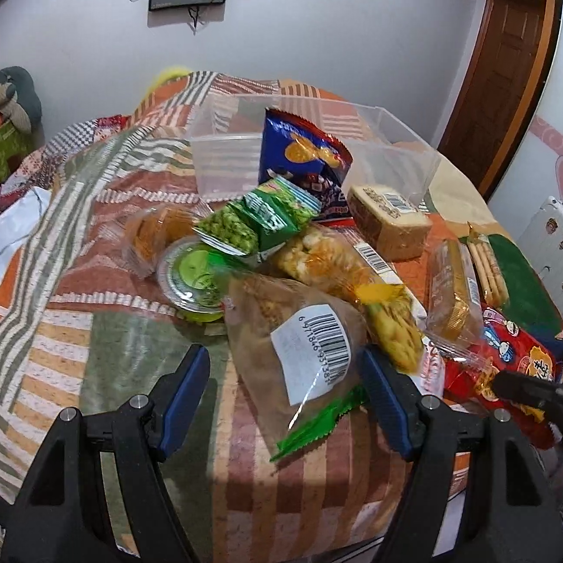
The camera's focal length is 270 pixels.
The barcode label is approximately 0.025 metres in width.
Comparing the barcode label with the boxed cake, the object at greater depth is the boxed cake.
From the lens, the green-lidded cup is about 0.149 metres away.
